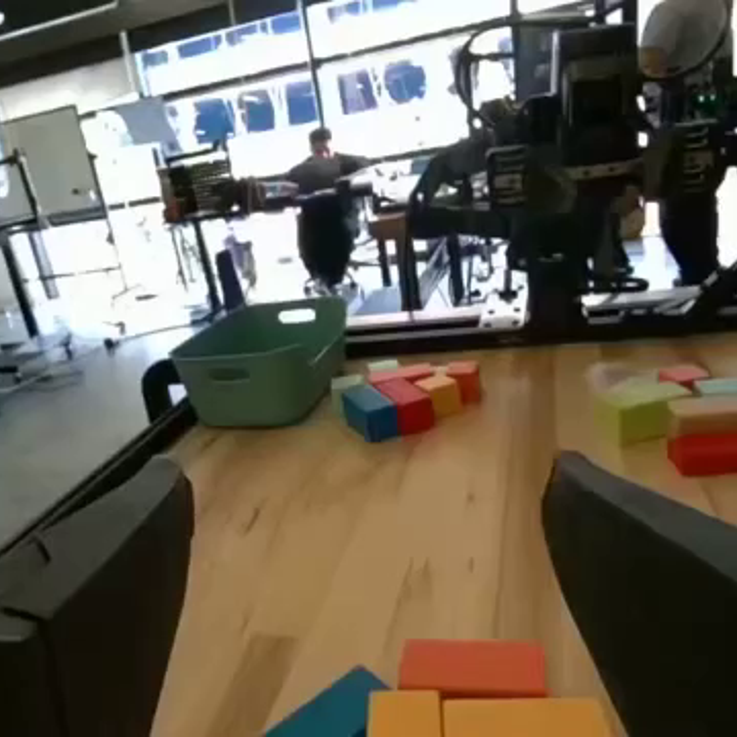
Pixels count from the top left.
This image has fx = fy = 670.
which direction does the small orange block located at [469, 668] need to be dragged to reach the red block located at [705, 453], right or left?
right

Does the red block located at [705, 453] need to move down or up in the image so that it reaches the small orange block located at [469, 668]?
down

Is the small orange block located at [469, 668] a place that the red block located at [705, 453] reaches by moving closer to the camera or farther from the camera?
closer

